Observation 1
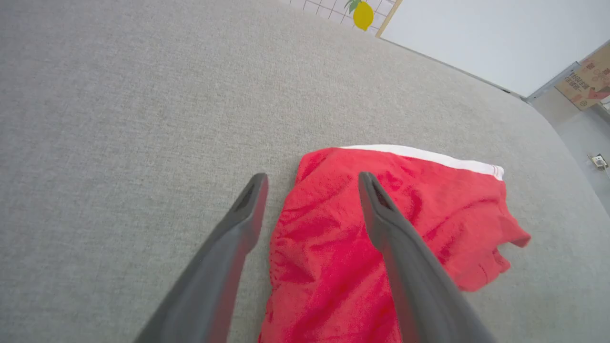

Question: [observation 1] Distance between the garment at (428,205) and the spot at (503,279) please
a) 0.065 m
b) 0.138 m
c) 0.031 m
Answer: b)

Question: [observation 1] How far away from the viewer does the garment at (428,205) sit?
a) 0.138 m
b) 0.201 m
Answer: b)

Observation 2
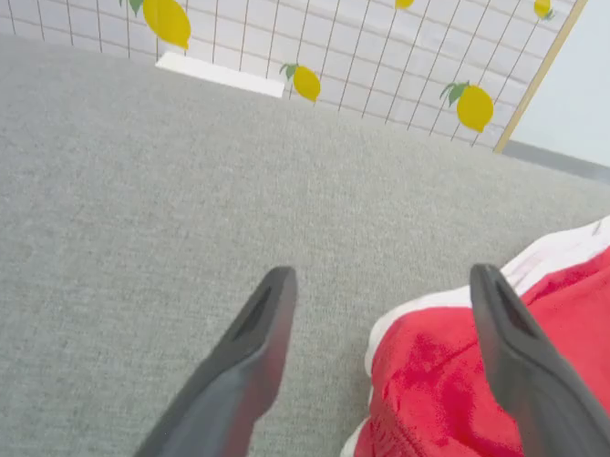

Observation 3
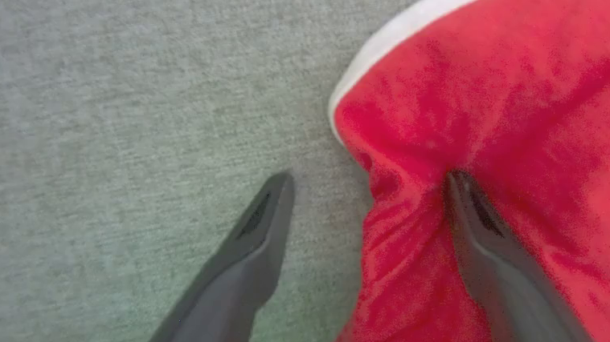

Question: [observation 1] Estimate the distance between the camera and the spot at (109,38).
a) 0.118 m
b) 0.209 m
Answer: b)

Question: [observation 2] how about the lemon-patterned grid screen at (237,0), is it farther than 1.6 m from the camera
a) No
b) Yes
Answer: a)

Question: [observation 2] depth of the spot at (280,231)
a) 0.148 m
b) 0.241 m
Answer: b)

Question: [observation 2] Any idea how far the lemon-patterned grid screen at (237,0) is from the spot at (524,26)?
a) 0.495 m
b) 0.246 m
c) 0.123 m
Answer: a)

